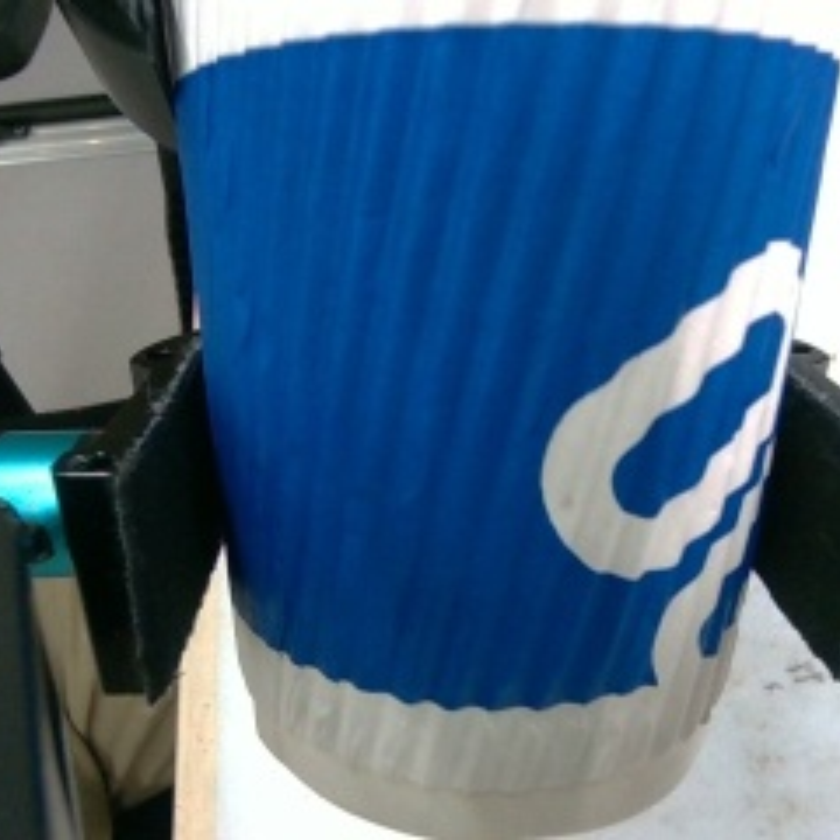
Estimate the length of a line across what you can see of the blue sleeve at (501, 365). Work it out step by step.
True size ≈ 5.8 cm
Opposite edges: (208, 365), (771, 365)
Size in the image = 771 - 208 = 563 px
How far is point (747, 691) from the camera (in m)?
0.205
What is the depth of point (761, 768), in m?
0.194
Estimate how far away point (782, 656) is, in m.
0.209
